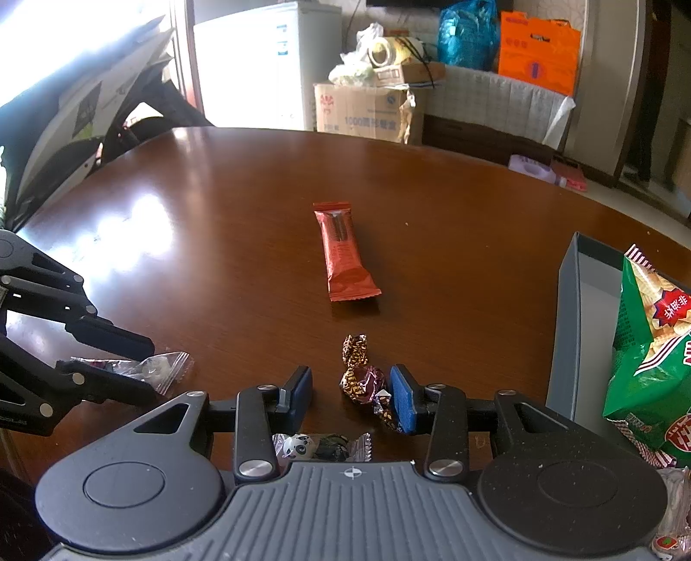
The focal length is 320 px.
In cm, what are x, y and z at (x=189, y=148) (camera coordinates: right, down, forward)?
(-28.4, -25.4, 47.1)

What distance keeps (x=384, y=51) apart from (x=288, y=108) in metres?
0.717

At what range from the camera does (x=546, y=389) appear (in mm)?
161

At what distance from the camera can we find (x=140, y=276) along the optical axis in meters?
0.236

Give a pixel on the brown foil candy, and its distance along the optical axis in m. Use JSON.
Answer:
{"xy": [363, 380], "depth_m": 0.159}

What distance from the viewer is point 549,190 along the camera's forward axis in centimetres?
34.7

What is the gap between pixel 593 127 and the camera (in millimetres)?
1398

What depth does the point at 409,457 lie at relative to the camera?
0.140m

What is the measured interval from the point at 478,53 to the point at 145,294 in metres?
1.835

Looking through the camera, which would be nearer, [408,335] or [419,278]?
[408,335]

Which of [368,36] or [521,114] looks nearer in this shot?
[368,36]

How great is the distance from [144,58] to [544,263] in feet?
4.205

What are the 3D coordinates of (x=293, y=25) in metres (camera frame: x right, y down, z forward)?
(-0.315, -1.443, 1.259)

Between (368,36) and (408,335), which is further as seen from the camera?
(368,36)

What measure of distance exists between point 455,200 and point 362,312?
180 millimetres

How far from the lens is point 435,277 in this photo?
0.228 meters

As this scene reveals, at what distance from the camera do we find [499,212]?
0.978 ft

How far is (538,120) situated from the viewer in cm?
127.9
